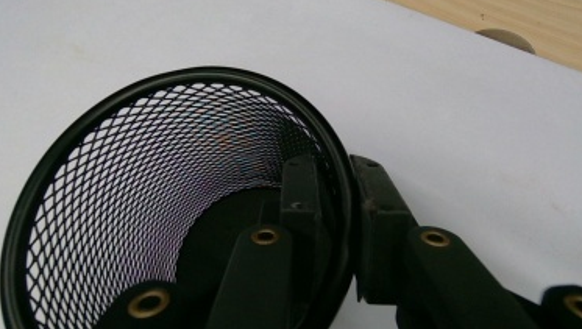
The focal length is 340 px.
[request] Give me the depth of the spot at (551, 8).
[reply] The camera is 23.2 cm from the spot at (551, 8).
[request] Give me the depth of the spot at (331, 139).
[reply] The camera is 10.7 cm from the spot at (331, 139).
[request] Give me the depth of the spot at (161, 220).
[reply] The camera is 17.3 cm from the spot at (161, 220).
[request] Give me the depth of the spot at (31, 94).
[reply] The camera is 24.1 cm from the spot at (31, 94).
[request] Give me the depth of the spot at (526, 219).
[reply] The camera is 17.1 cm from the spot at (526, 219).
